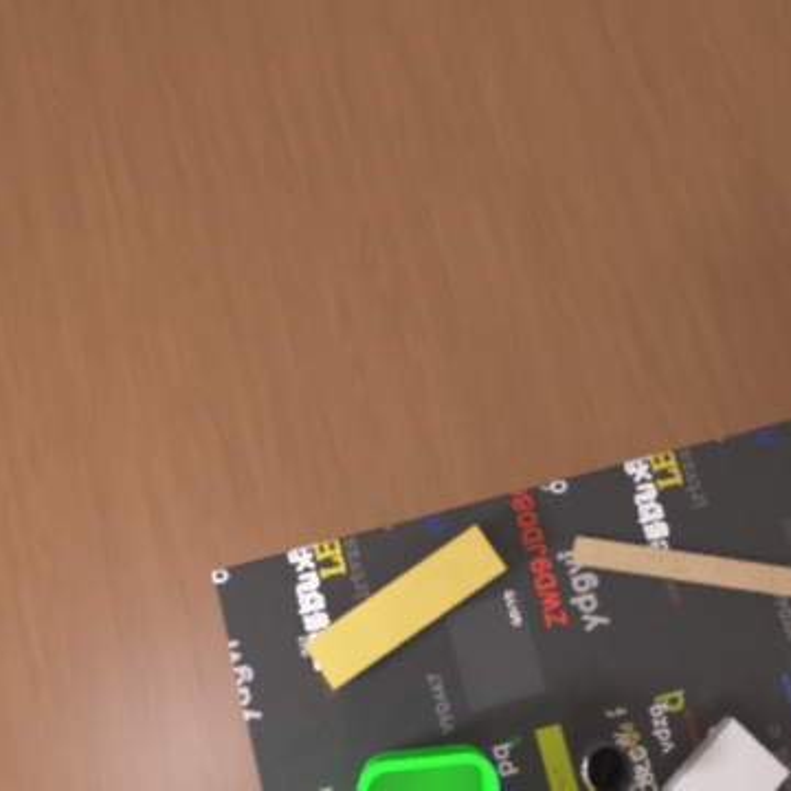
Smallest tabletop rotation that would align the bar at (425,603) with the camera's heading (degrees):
57
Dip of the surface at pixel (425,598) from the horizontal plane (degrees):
0
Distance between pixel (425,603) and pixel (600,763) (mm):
147
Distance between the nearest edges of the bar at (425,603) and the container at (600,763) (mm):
114
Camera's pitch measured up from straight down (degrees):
13
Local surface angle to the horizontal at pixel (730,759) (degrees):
0
